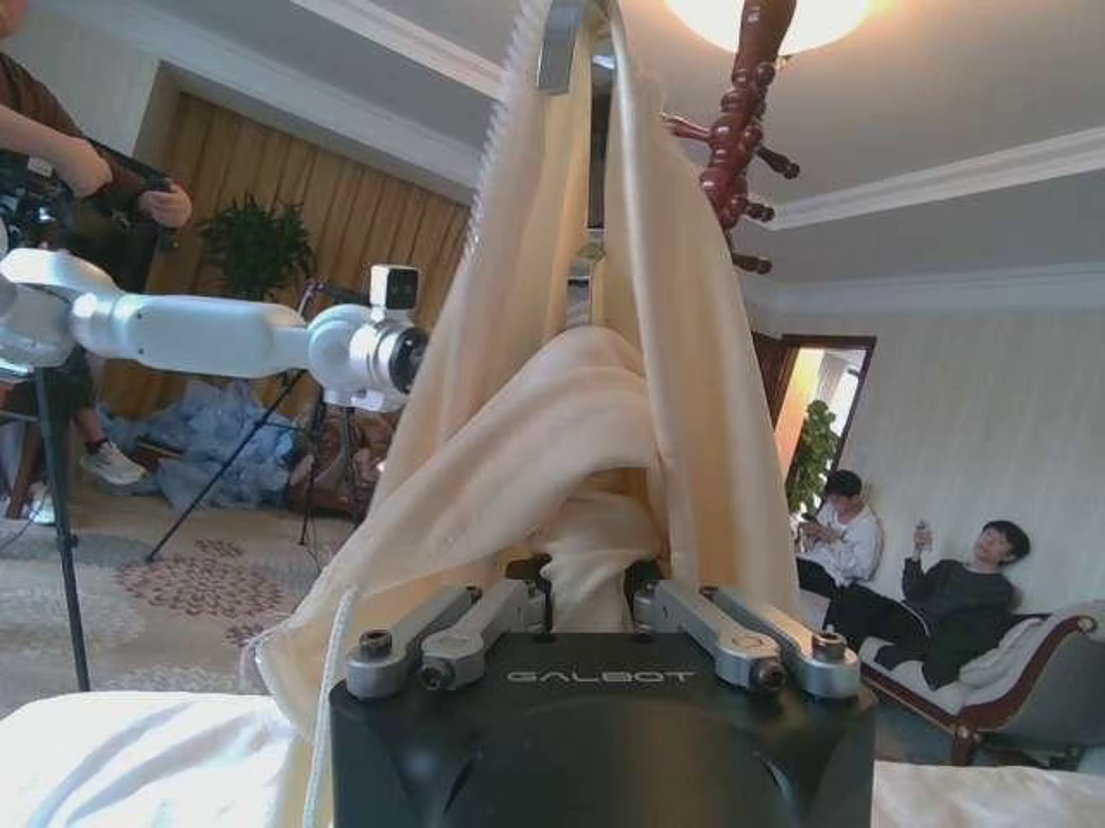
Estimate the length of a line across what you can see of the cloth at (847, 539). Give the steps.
Real size ≈ 44.3 cm
Opposite edges: (831, 577), (860, 510)
Apparent size = √((860 − 831)² + (577 − 510)²) = 73 px
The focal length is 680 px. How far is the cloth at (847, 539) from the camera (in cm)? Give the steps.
Depth = focal length × real size ÷ apparent size = 680 × 44.3 ÷ 73 = 412.7 cm
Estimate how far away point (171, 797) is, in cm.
56.5
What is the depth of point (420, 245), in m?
4.883
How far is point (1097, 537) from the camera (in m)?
3.094
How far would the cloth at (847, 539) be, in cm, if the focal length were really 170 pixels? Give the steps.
Depth = focal length × real size ÷ apparent size = 170 × 44.3 ÷ 73 = 103.2 cm
